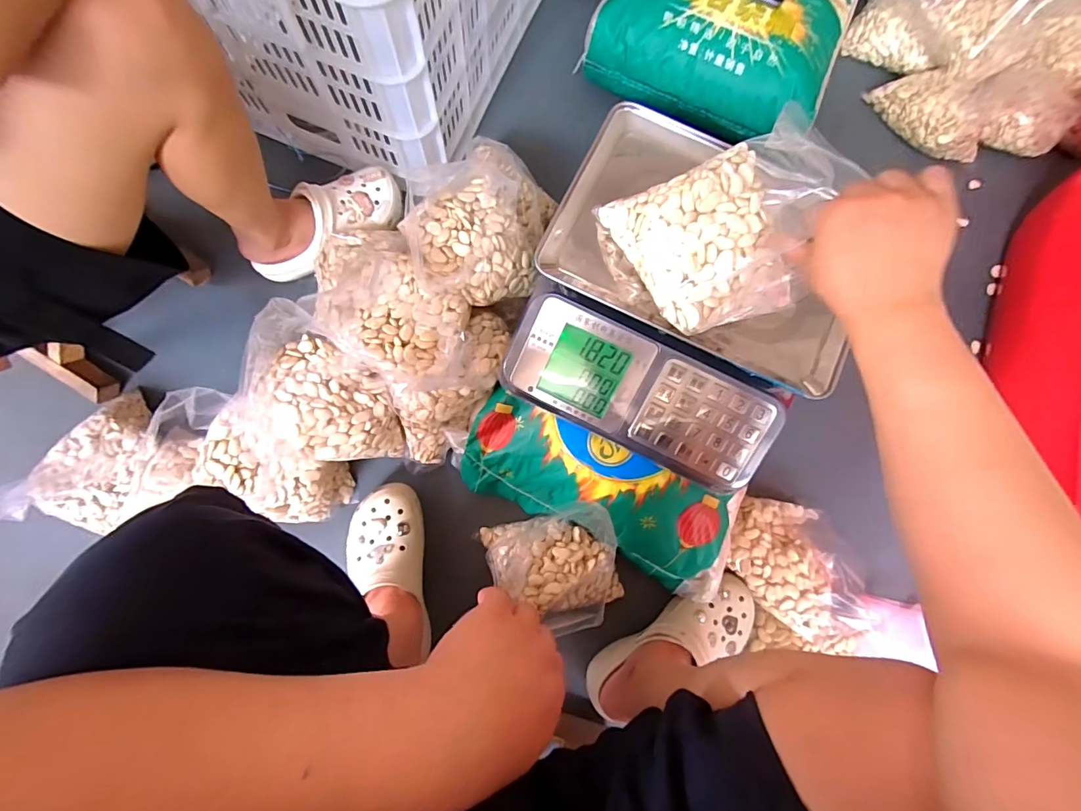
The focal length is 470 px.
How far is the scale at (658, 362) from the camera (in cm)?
53.1
